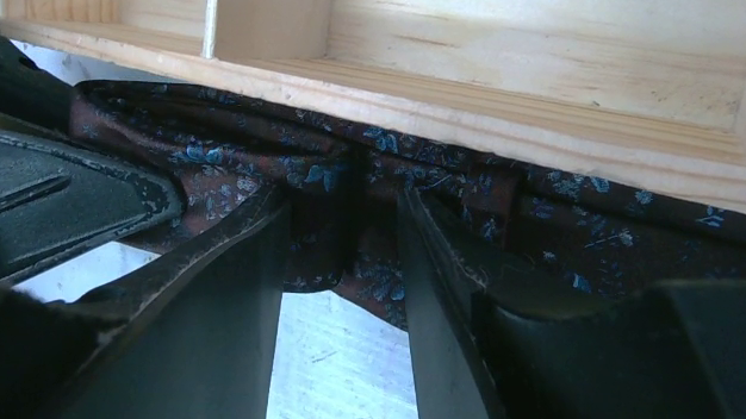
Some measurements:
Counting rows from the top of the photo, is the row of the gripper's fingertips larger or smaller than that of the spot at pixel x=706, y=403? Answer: smaller
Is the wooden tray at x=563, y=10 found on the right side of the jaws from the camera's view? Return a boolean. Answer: true
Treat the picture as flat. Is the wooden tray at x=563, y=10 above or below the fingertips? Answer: above
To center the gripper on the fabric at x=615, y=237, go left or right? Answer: right
